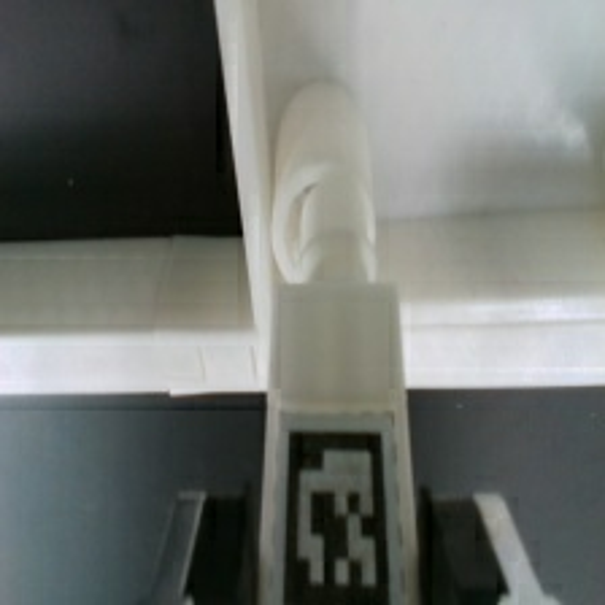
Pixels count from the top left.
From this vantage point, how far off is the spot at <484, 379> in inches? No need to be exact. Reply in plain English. It's roughly 7 inches from the lens.
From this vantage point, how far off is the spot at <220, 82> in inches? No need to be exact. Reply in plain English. It's roughly 6 inches from the lens.
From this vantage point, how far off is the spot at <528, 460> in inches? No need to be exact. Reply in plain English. It's roughly 10 inches from the lens.
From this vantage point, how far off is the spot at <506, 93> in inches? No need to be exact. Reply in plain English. It's roughly 6 inches from the lens.
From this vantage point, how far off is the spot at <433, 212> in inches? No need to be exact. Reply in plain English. It's roughly 7 inches from the lens.
